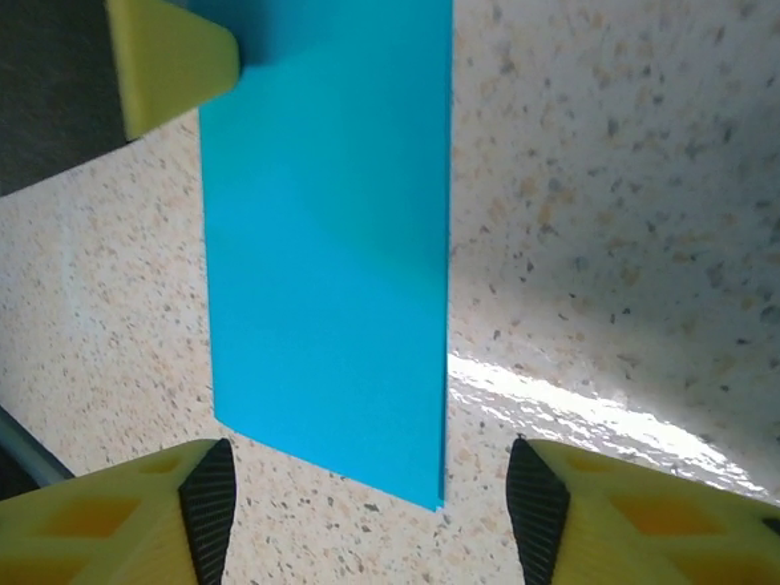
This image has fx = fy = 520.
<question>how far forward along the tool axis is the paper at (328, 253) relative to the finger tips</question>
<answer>7.3 cm</answer>
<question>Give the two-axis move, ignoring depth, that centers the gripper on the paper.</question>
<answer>1.2 cm left and 0.8 cm up</answer>
